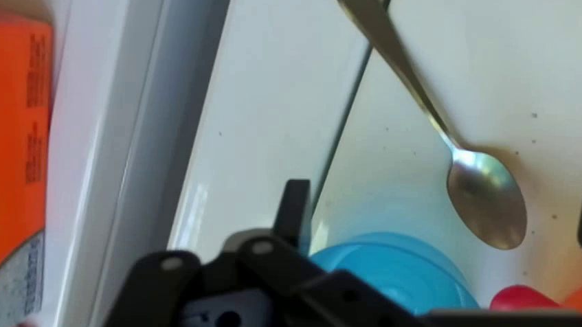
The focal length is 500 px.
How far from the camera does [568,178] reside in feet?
0.802

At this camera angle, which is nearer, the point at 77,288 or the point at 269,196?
the point at 269,196

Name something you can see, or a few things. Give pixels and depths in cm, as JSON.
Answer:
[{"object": "blue bowl", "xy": [407, 268], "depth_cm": 25.0}, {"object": "slim metal spoon", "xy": [472, 170], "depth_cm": 26.0}]

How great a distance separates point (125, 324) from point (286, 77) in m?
0.211

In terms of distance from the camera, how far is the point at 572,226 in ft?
0.819

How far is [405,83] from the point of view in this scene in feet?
0.856

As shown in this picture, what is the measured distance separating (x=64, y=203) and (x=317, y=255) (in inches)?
7.55

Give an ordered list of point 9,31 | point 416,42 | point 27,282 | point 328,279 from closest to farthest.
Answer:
point 328,279 → point 416,42 → point 9,31 → point 27,282

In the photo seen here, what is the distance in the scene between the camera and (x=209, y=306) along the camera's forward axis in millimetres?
114

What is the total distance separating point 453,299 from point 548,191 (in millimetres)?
75

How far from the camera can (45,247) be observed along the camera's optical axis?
37.3 centimetres

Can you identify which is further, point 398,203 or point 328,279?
point 398,203

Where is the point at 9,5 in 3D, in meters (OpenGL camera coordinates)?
(-0.183, 0.104, -0.350)

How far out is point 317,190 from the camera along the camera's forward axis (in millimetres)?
302

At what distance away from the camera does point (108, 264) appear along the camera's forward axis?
1.343ft

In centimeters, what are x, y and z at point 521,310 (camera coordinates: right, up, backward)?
(4.6, -2.9, -9.6)

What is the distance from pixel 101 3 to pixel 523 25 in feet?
0.792

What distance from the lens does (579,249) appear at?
25.1 centimetres
